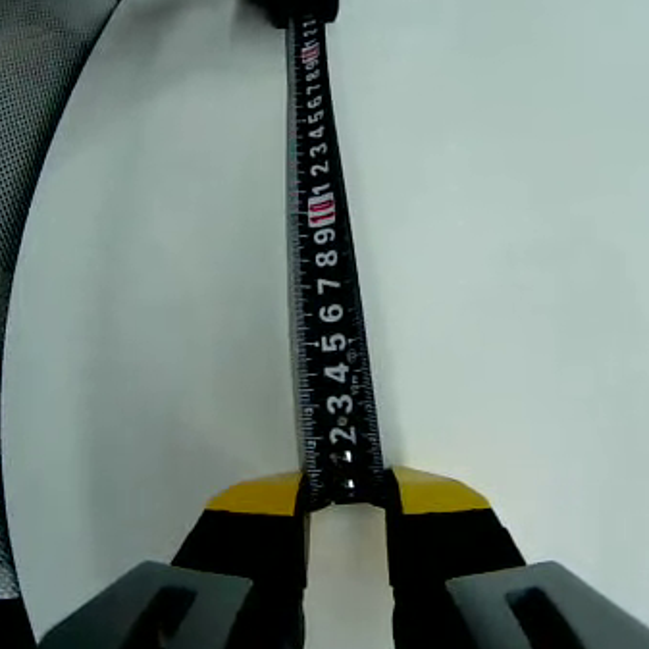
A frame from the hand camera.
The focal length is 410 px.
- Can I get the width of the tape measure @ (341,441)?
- 23 millimetres.
